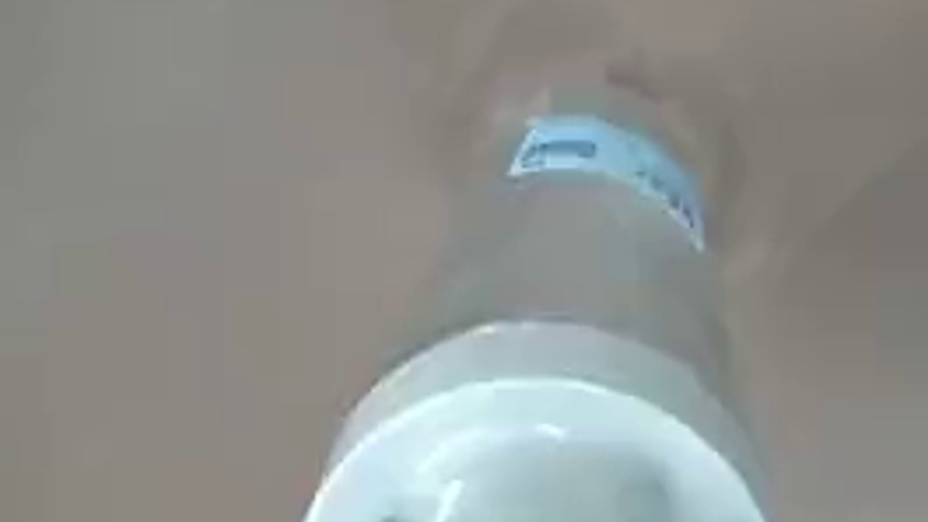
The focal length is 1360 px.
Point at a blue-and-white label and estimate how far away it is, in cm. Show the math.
Position in the image: (562, 141)
Endpoints: (527, 137), (697, 201)
Apparent size = sqrt((697 - 527)^2 + (201 - 137)^2) = 182 px
True size ≈ 4.1 cm
Distance from the camera = focal length * true size / apparent size = 1360 * 4.1 / 182 = 30.6 cm
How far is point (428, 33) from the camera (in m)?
0.380
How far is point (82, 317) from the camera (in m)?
0.385
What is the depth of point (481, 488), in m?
0.148
